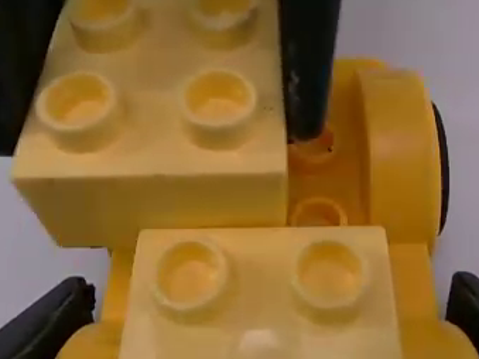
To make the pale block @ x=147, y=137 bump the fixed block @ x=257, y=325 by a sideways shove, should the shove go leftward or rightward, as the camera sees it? Rightward.
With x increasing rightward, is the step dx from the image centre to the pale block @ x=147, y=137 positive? No.
